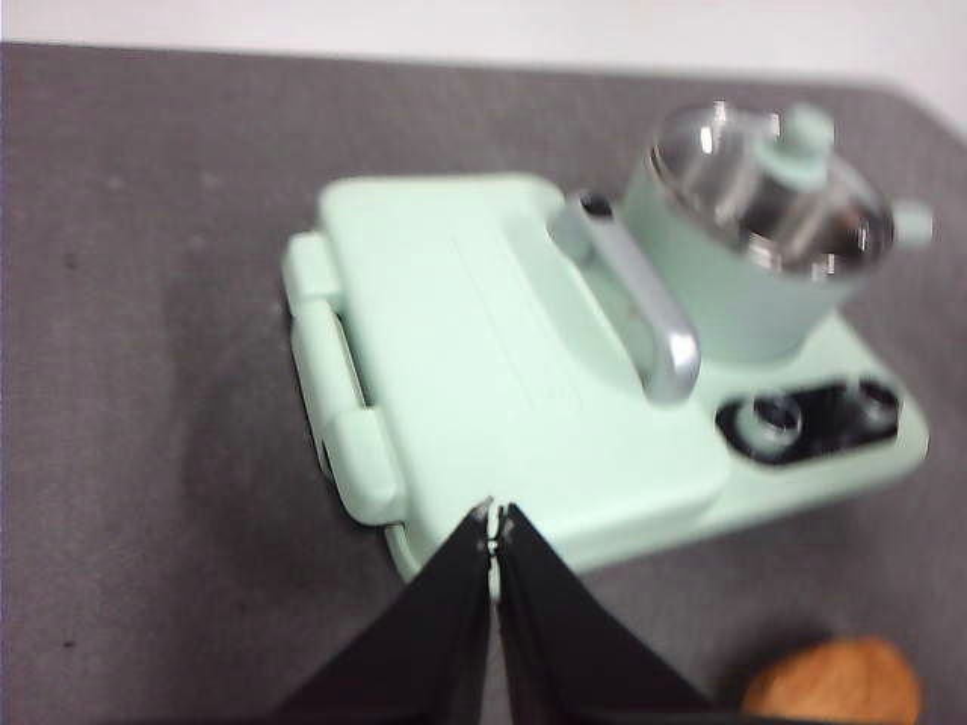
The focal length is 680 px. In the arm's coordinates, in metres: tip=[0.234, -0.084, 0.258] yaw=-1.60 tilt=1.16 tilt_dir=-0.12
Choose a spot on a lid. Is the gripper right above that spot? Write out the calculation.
Lid: pixel (760, 177)
Spot straight below the gripper: below the picture
Gap right in the picture ≈ 0.174 m
Gap up in the picture ≈ 0.300 m
Picture right, in the arm's axes = (cos(yaw), sin(yaw)) = (cos(-1.60), sin(-1.60)) = (-0.029, -1.000)
Picture up, in the arm's axes = (-sin(yaw), cos(yaw)) = (1.000, -0.029)
Move = gap right * picture right + gap up * picture up = 0.174 * (-0.029, -1.000) + 0.300 * (1.000, -0.029) = (0.295, -0.183) m
New position = tip + move = (0.234, -0.084) + (0.295, -0.183) = (0.529, -0.267) m
Distance to move = sqrt(0.295^2 + (-0.183)^2) = 0.347 m
Lined up (within 0.02 m)? 0.347 >= 0.02, so no
